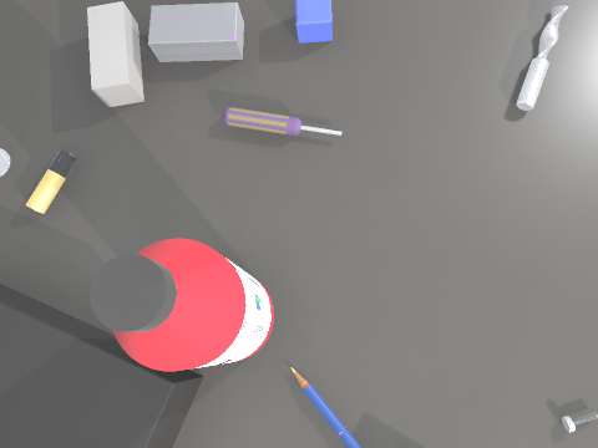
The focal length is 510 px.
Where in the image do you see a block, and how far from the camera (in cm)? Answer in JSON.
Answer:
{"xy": [314, 20], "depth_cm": 39.0}

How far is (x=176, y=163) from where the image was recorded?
40.4 centimetres

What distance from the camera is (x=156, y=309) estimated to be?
0.197 meters

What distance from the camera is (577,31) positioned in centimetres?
39.9

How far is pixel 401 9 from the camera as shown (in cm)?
41.7

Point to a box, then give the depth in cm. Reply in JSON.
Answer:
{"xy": [28, 373], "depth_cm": 31.2}

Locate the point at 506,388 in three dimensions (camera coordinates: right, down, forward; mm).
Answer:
(140, 111, 345)

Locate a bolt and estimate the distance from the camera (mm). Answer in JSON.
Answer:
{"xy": [577, 421], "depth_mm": 330}

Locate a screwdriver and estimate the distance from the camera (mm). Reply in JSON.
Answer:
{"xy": [268, 122], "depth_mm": 389}

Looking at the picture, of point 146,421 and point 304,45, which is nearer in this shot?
point 146,421

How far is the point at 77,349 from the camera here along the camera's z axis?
0.313 meters

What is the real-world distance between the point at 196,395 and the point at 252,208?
140 millimetres

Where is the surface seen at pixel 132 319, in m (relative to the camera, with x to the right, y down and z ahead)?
(-0.063, 0.036, 0.197)

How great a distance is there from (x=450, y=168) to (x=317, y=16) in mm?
153

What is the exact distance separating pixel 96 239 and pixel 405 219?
23.4 centimetres

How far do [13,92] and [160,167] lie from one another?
0.479ft

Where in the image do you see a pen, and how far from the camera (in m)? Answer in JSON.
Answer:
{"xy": [327, 412], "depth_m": 0.345}

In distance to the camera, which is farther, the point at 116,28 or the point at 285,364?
the point at 116,28

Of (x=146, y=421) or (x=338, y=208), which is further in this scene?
(x=338, y=208)

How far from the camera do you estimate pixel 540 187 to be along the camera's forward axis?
37.4 centimetres

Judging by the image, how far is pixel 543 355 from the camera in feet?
1.140

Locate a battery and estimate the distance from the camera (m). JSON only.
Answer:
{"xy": [51, 182], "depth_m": 0.395}

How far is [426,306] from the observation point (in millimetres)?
362
